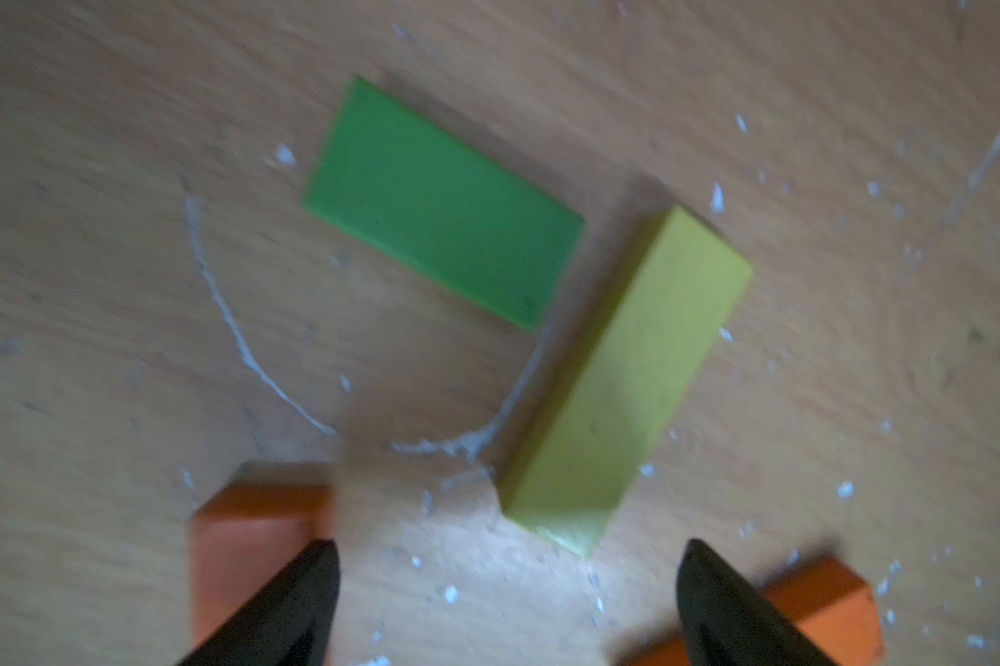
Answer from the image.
- What tool-frame translation puts the tip on the green block located at (402, 186)? Answer in cm. Tell me briefly.
- The move is 2.2 cm left, 7.8 cm up and 3.1 cm forward.
- how much further does the gripper need to advance to be level with the yellow block located at (598, 424)
Answer in cm. Tell me briefly.
- Something like 2.3 cm.
- What direction, left or right, puts the gripper in line with the yellow block located at (598, 424)? Tell me briefly.
- Right, I think.
- What's the image-vertical offset of the yellow block located at (598, 424) from the gripper's line in the wrist camera? Answer in cm. Tell me briefly.
- Around 2.1 cm up, I think.
